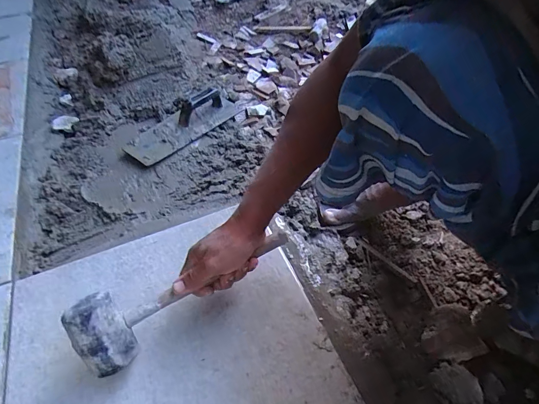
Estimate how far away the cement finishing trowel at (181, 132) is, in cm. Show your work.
Opposite edges: (131, 156), (225, 98)
True size: about 25.7 cm
Apparent size = sqrt((225 - 131)^2 + (156 - 98)^2) = 110 px
Focal length: about 340 px
Depth = focal length * true size / apparent size = 340 * 25.7 / 110 = 79.4 cm
